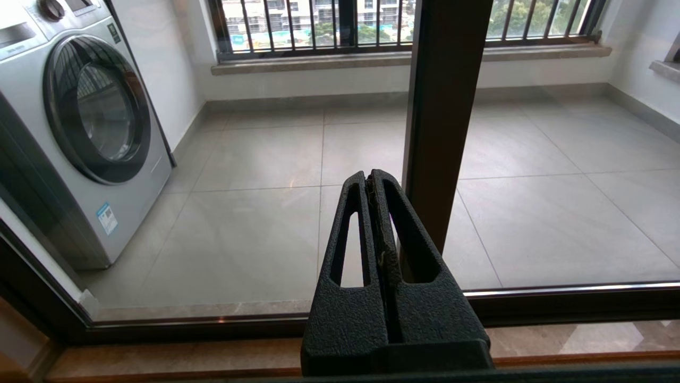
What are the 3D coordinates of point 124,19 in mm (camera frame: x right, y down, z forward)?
(-845, -674, 1323)

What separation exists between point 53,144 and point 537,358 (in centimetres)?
139.8

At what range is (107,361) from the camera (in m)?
0.945

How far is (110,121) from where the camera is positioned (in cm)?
116.1

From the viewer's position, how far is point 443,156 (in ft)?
1.888

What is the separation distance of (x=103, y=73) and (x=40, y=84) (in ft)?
0.821

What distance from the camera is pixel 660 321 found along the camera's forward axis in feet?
2.888

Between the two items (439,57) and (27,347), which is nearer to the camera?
(439,57)

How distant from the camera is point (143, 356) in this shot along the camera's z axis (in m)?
0.952

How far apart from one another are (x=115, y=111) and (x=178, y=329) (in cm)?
78.5

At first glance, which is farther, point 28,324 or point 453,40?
point 28,324

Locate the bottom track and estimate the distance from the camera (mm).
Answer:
(584, 304), 856 mm

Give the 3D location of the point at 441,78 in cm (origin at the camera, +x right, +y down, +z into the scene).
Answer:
(14.6, -16.3, 49.1)

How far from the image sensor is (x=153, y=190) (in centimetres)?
140.3

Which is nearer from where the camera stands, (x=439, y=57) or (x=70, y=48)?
(x=439, y=57)

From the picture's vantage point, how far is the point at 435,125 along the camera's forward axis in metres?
0.539

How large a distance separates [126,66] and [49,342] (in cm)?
92.1

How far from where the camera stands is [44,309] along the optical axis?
0.874 m
